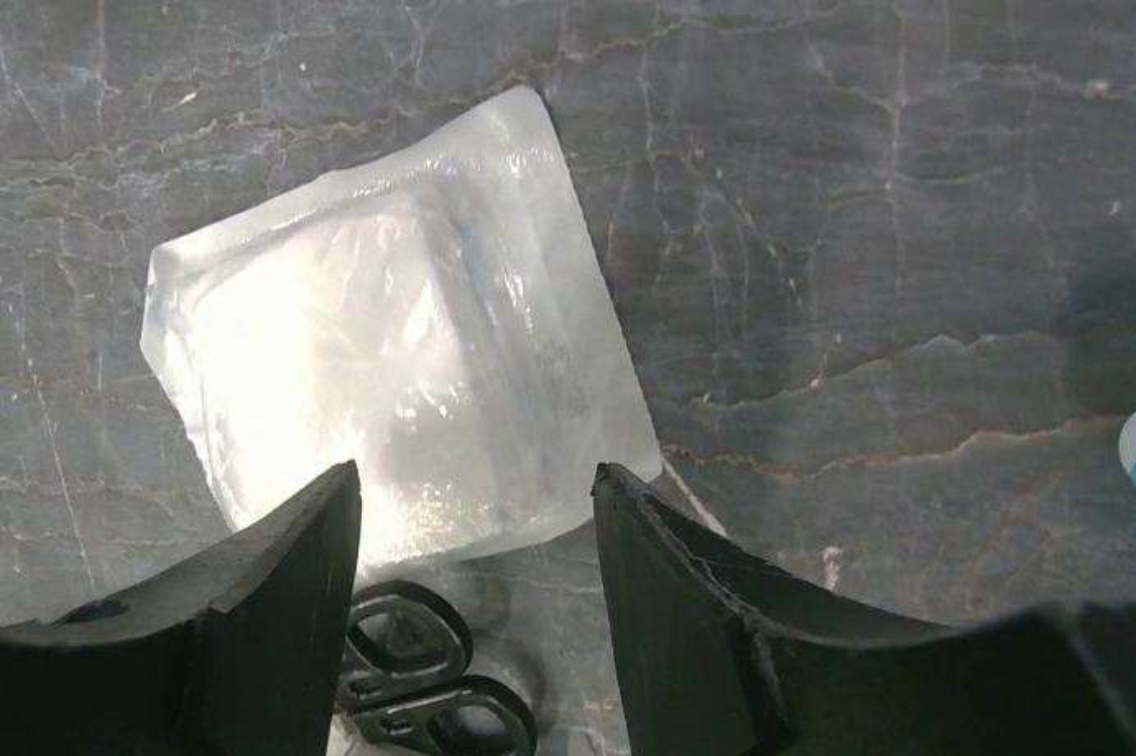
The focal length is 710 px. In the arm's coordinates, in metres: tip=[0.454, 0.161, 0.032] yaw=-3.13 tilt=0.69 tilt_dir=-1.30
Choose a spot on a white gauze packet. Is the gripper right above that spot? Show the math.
White gauze packet: pixel (398, 362)
Going straight down, the gripper lands at: (481, 467)
Offset right in the picture: about -0.019 m
Offset up in the picture: about 0.022 m
Picture right, in the arm's axes = (cos(yaw), sin(yaw)) = (cos(-3.13), sin(-3.13)) = (-1.000, -0.012)
Picture up, in the arm's axes = (-sin(yaw), cos(yaw)) = (0.012, -1.000)
Move = offset right * picture right + offset up * picture up = -0.019 * (-1.000, -0.012) + 0.022 * (0.012, -1.000) = (0.019, -0.022) m
Goal = tip + move = (0.454, 0.161) + (0.019, -0.022) = (0.473, 0.139) m
Length of the move = sqrt(0.019^2 + (-0.022)^2) = 0.029 m
Lined up (within 0.02 m)? 0.029 >= 0.02, so no
